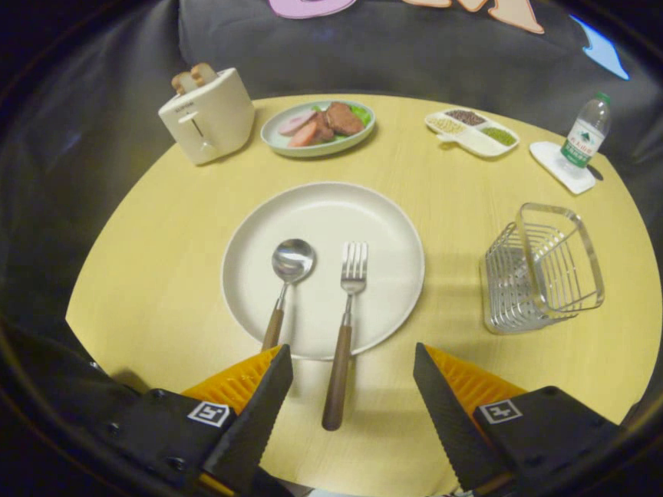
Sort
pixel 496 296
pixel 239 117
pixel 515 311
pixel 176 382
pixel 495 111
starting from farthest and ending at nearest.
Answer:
1. pixel 495 111
2. pixel 239 117
3. pixel 176 382
4. pixel 496 296
5. pixel 515 311

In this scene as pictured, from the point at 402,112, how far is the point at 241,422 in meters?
0.624

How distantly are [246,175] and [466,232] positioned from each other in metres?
0.366

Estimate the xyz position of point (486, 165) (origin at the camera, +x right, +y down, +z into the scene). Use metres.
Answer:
(0.257, -0.167, 0.347)

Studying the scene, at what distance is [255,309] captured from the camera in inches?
9.98

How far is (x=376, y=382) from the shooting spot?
19.8cm

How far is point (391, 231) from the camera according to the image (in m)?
0.281

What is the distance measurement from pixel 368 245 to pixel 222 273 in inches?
6.61

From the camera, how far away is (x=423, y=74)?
48.7cm

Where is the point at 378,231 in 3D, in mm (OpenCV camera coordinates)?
(54, -23, 286)

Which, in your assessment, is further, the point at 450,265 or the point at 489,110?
the point at 489,110

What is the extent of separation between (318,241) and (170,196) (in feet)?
1.212

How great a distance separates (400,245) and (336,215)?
0.302 ft

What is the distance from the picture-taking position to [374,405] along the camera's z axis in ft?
0.597

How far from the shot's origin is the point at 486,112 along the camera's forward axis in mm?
458

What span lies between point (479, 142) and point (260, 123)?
1.612ft

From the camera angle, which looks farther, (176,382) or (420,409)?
(176,382)

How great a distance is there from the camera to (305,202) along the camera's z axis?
323 mm

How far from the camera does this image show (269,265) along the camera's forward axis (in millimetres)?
288

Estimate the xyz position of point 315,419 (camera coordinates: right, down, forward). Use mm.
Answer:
(-21, 184, 184)

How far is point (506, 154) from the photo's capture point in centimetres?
36.0

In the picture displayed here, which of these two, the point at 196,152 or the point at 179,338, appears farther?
the point at 196,152

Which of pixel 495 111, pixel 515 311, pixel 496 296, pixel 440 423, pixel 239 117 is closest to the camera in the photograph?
pixel 440 423
